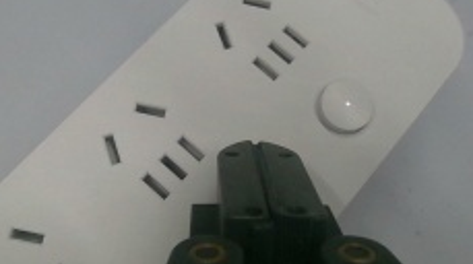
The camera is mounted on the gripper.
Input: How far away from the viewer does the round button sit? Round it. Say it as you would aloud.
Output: Twelve centimetres
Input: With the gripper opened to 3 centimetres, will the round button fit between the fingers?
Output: Yes
